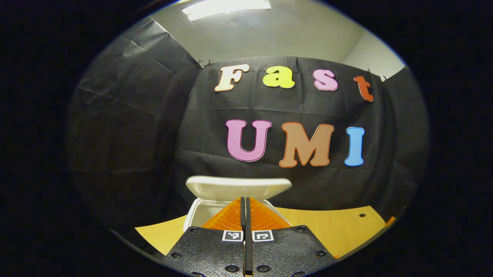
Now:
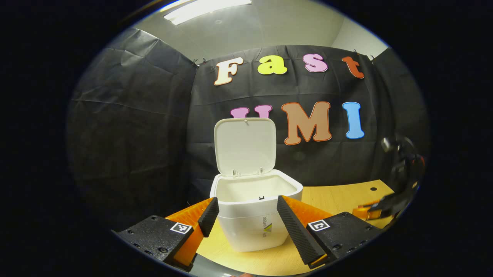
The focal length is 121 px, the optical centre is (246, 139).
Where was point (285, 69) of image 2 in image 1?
[292, 83]
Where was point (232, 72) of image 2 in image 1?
[236, 79]
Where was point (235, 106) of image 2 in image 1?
[232, 117]
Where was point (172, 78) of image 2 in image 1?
[171, 77]
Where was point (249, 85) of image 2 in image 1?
[250, 96]
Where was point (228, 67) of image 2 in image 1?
[232, 73]
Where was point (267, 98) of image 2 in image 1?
[267, 113]
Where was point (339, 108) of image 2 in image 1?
[342, 133]
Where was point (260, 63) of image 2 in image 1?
[267, 73]
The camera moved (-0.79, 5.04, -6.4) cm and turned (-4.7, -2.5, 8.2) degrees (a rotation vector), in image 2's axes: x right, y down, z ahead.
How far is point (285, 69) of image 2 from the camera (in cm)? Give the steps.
In image 1: (292, 83)
Lens distortion: too large to triangulate
Depth ≈ 70.6 cm
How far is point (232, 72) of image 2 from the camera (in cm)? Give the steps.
In image 1: (236, 79)
Lens distortion: too large to triangulate
Depth ≈ 83.7 cm
